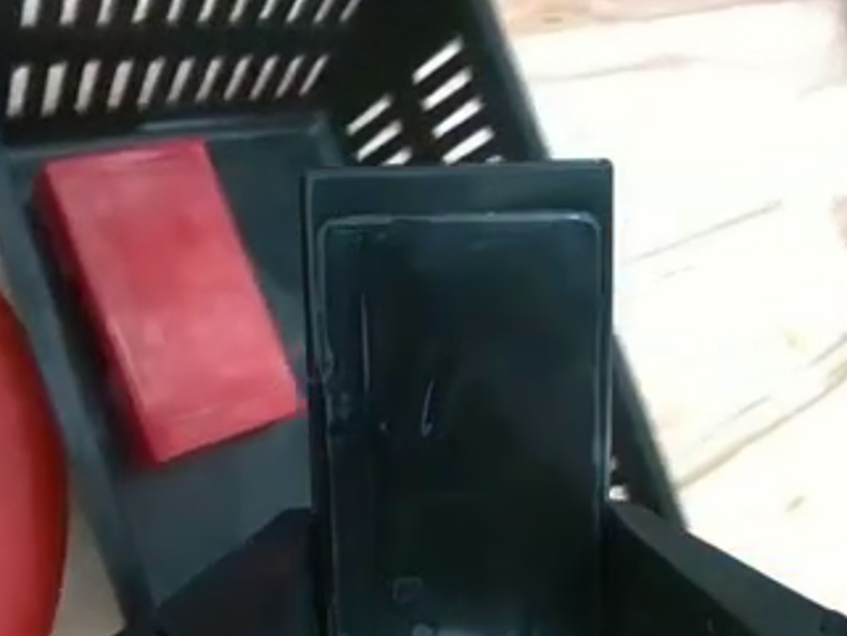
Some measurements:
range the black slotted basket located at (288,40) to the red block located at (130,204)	5.4 centimetres.
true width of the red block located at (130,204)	3.4 centimetres.
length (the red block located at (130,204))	6.0 centimetres.
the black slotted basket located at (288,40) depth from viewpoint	18.7 centimetres.
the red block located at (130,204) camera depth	16.6 centimetres.
